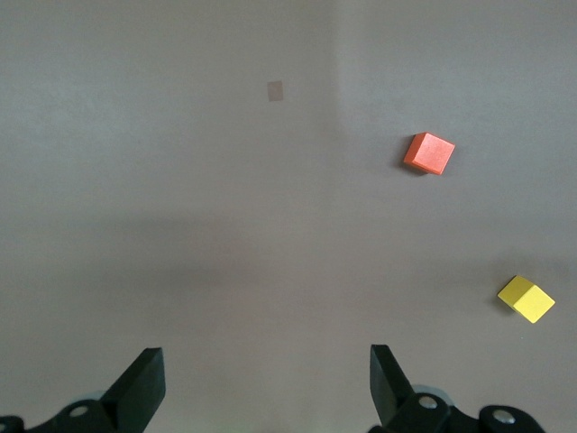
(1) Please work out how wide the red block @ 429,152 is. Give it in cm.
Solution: I'd estimate 5.9 cm.
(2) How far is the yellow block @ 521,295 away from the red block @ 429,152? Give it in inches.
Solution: 11.2 in or so.
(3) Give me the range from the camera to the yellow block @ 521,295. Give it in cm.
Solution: Approximately 56.6 cm.
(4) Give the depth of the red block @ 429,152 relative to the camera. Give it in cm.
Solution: Depth: 52.0 cm.
